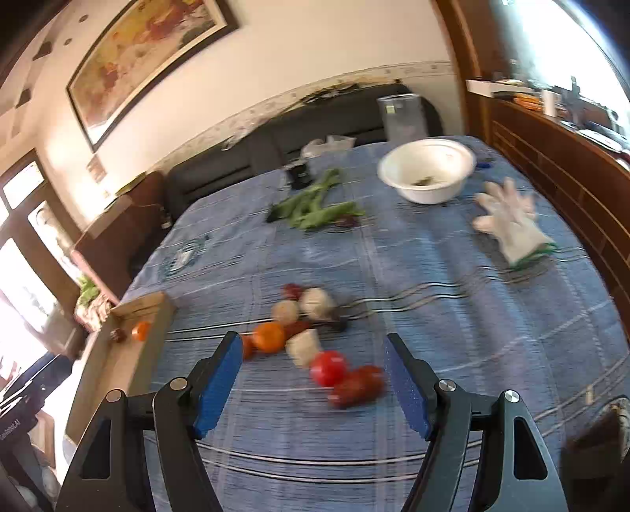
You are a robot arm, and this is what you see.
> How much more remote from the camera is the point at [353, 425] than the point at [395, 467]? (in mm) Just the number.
37
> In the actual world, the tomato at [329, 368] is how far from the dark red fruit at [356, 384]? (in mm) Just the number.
28
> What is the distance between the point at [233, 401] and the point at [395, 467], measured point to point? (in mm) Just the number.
166
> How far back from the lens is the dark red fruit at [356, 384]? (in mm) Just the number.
167
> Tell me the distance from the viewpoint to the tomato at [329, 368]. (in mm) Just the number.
185
